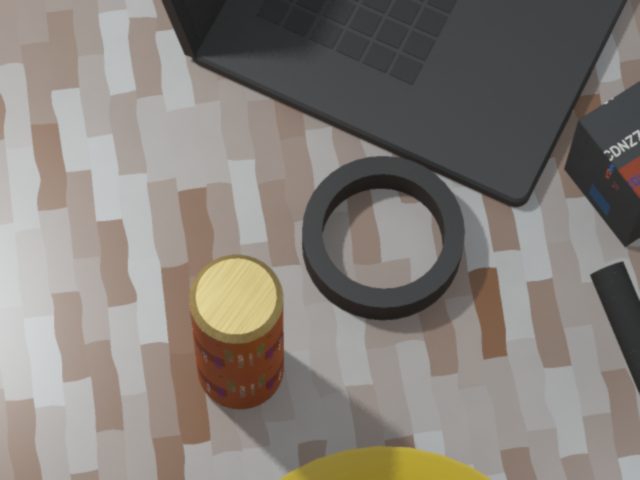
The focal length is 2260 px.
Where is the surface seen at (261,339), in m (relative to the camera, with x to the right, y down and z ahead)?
(-0.033, 0.056, 1.264)

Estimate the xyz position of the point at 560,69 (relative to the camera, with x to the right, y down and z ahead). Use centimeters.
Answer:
(15.5, -11.0, 145.2)

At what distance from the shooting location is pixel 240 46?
1455mm

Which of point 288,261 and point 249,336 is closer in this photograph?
point 249,336

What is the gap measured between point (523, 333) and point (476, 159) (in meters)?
0.116

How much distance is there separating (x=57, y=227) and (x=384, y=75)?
0.230 metres

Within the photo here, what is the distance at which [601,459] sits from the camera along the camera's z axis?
53.96 inches

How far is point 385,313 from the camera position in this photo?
1389 millimetres

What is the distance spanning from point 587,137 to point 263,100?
0.217 m

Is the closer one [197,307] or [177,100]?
[197,307]

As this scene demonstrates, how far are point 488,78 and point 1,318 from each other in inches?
13.57

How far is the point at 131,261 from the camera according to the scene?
4.635ft

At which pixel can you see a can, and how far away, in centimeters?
[238, 330], 125.6 centimeters

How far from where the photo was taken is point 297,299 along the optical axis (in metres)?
1.405

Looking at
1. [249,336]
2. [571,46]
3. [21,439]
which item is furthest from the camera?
[571,46]

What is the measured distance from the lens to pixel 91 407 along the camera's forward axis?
1378 millimetres

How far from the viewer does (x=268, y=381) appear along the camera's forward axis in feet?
4.409

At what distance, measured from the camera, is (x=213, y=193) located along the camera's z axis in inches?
56.31
